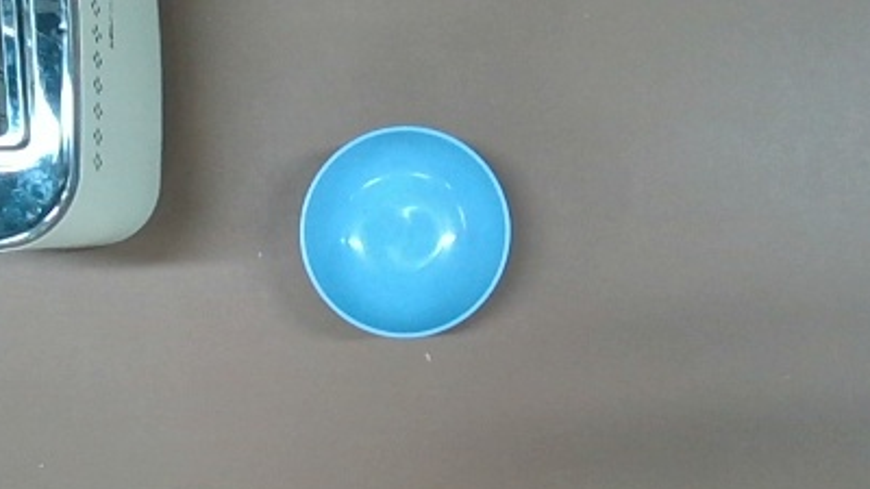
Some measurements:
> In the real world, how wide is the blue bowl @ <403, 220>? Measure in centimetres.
13.7
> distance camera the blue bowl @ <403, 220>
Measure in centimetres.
58.7
